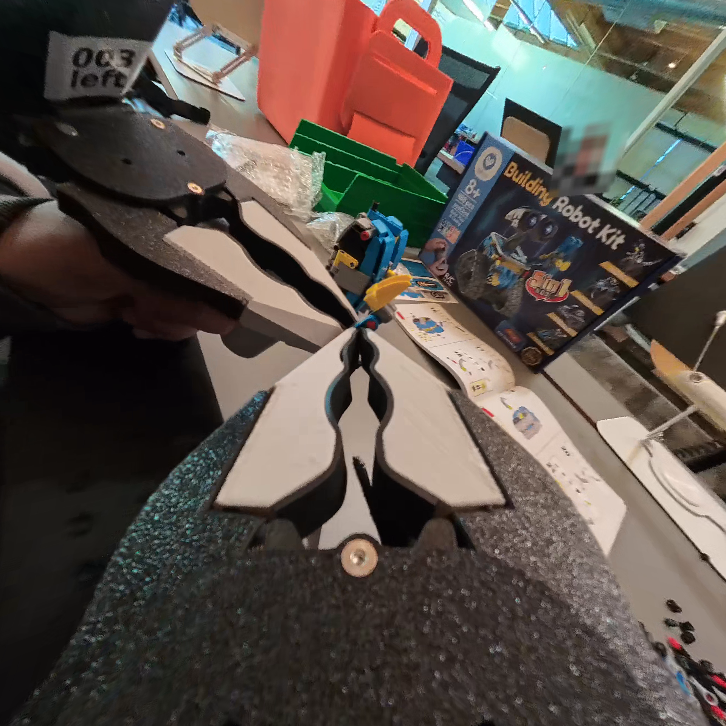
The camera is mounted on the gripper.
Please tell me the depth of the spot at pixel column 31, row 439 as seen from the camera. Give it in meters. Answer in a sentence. The z-distance from the camera to the spot at pixel column 31, row 439 is 0.152 meters.
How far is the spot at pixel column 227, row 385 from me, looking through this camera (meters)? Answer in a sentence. The spot at pixel column 227, row 385 lies at roughly 0.242 meters from the camera.
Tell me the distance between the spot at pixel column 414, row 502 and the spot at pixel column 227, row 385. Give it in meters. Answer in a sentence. The spot at pixel column 414, row 502 and the spot at pixel column 227, row 385 sit about 0.212 meters from each other.
